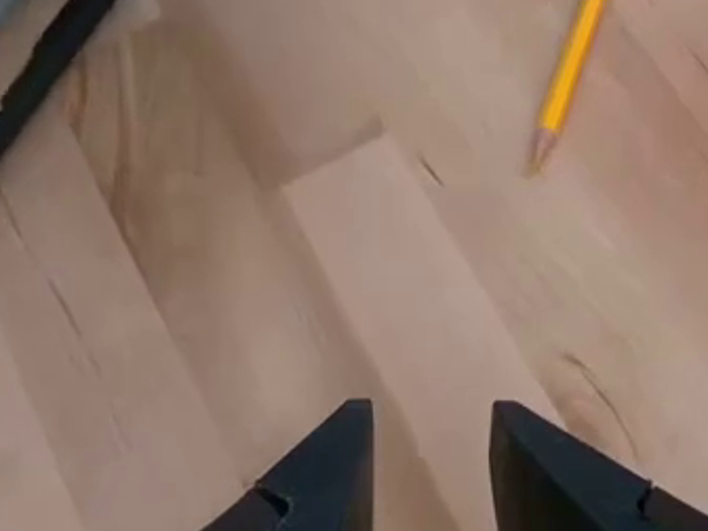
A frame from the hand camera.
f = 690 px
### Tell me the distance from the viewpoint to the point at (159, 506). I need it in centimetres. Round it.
Looks like 20 cm.

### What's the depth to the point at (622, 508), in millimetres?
Roughly 69 mm.

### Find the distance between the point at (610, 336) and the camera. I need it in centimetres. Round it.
About 21 cm.

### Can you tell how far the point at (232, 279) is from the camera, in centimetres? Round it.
Around 22 cm.

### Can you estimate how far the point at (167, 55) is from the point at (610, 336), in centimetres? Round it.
The distance is about 17 cm.

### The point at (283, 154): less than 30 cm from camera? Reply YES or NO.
YES

